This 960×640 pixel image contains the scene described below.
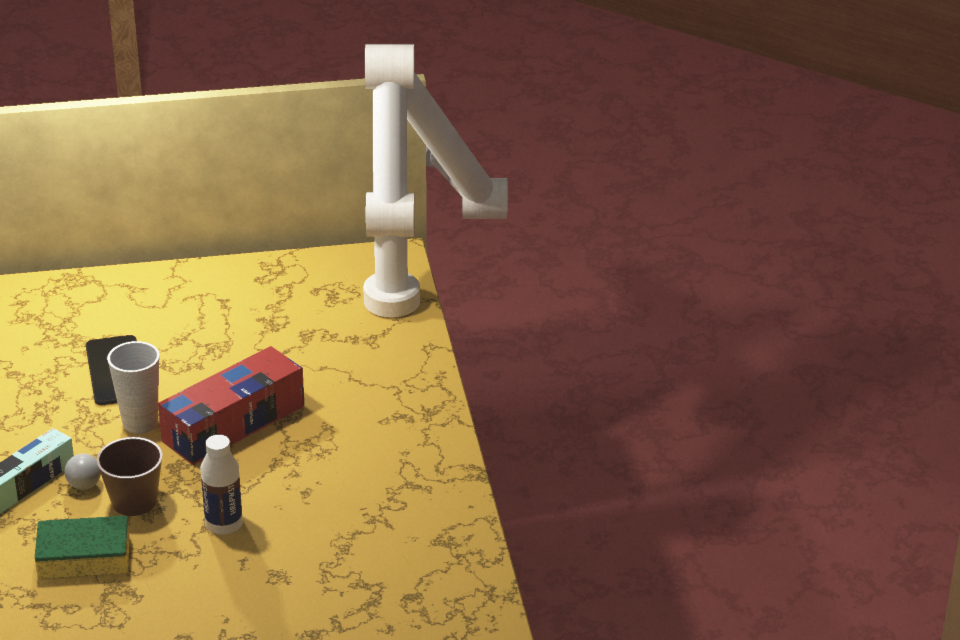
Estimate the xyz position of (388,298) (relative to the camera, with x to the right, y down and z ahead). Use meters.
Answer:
(-0.135, -0.032, 3.296)

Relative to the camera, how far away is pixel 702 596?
3.763 metres

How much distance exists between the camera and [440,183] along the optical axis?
4.833 meters

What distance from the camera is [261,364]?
310.4cm

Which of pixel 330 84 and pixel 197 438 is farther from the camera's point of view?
pixel 330 84

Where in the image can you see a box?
[232, 403]

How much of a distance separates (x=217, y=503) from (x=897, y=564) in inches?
56.40

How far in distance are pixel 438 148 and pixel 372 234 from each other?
0.609 feet

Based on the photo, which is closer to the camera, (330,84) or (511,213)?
(330,84)

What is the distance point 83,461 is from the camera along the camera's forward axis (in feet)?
9.714

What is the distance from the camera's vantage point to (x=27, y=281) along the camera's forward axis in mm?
3388

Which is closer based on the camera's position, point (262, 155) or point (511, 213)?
point (262, 155)

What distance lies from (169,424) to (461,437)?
401 millimetres

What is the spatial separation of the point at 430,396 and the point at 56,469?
0.532 meters

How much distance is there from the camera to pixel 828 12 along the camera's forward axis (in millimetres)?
5151

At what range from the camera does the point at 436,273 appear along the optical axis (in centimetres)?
454.9

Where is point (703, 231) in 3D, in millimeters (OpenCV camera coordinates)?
(470, -186, 4684)

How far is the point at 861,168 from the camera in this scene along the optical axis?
4895 mm
